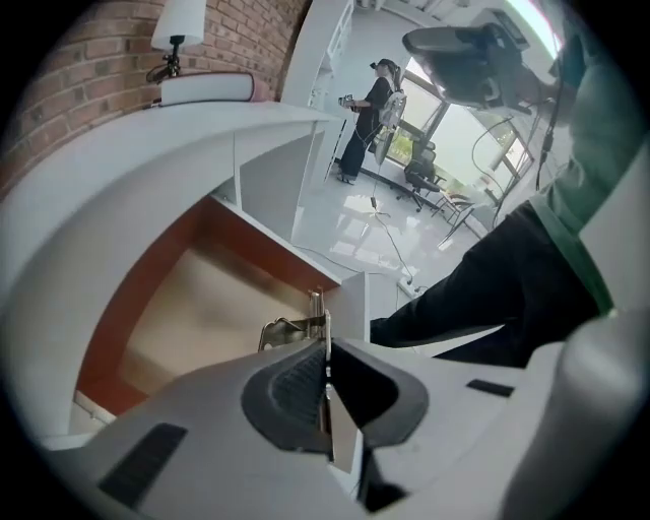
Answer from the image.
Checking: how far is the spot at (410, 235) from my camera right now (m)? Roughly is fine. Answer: I'd say 1.7 meters.
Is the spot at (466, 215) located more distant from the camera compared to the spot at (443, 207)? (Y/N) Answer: N
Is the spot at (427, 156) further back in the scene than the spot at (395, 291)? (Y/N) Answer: Y
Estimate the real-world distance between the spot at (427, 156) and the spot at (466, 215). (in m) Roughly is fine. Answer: I get 1.2 meters.
